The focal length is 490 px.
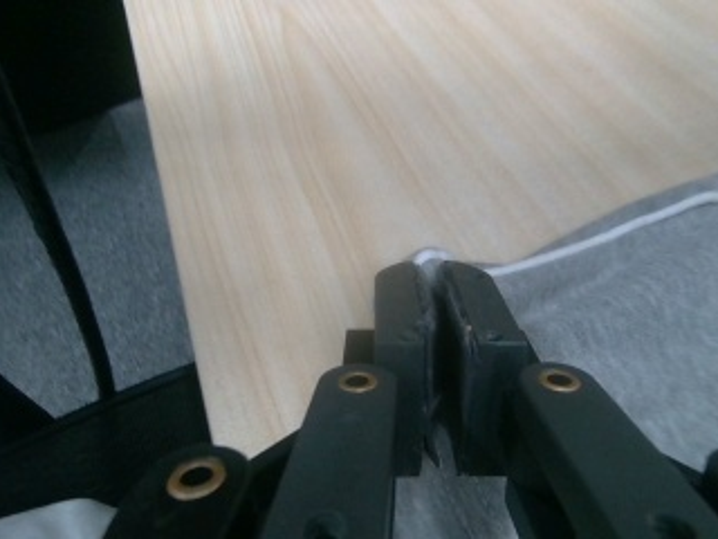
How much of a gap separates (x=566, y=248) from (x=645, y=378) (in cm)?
4.6

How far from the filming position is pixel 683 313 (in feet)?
0.364

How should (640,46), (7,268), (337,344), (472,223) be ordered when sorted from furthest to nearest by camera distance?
(7,268) > (640,46) > (472,223) > (337,344)

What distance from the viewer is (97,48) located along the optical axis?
82.5 centimetres

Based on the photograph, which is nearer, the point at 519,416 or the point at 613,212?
the point at 519,416

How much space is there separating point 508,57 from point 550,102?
30mm

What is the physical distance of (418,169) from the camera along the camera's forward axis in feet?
0.552

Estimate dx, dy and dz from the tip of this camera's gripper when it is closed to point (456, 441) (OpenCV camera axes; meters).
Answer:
(0.003, 0.023, -0.028)

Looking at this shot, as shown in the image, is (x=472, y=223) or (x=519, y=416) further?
(x=472, y=223)

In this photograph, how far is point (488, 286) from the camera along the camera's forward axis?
96mm

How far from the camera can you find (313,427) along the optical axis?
6.3cm

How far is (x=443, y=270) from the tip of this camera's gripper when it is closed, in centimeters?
0.9

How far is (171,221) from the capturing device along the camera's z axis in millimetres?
170

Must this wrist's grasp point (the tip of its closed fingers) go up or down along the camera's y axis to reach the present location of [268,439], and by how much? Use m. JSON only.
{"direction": "down", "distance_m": 0.030}

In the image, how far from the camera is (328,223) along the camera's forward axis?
0.160m

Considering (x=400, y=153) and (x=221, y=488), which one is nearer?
(x=221, y=488)

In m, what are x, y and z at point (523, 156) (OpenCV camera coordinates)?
(0.057, -0.039, 0.166)

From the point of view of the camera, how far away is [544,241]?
5.49 inches

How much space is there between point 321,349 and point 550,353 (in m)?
0.060

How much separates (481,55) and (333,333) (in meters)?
0.133

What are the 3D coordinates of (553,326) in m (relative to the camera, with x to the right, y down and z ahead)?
(0.046, 0.014, 0.114)

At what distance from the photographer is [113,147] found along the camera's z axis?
1096mm

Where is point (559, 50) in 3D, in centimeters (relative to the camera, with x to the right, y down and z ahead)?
(8.1, -8.8, 19.2)

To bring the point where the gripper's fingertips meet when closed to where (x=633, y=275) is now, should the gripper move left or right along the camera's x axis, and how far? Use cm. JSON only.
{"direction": "right", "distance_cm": 5.8}

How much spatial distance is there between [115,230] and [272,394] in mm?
961

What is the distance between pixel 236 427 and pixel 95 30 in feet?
2.951

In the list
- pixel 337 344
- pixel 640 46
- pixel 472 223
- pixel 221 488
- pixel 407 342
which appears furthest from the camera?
pixel 640 46
